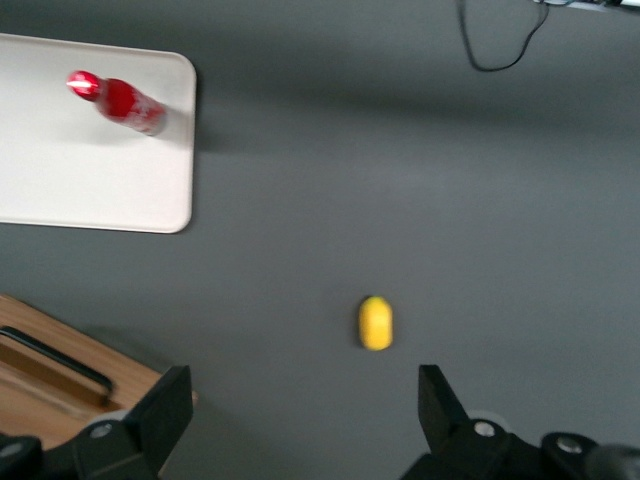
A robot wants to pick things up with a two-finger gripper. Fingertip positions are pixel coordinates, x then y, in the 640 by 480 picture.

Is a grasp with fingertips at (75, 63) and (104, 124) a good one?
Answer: Yes

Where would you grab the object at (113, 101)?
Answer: [[75, 109], [119, 73]]

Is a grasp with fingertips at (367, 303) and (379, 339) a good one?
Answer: No

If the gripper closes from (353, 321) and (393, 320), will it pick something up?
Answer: Yes

